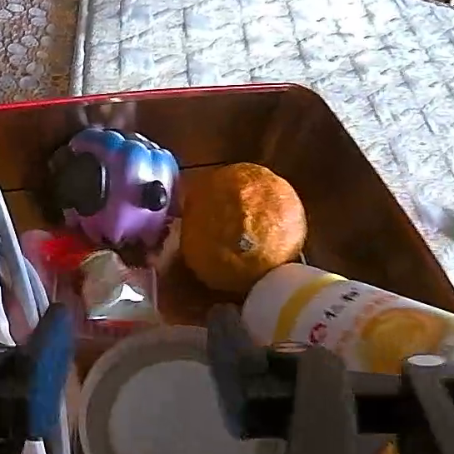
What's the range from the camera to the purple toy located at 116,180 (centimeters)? The purple toy located at 116,180 sits about 24.0 centimeters away.
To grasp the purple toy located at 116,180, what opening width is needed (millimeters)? 49 millimeters wide.
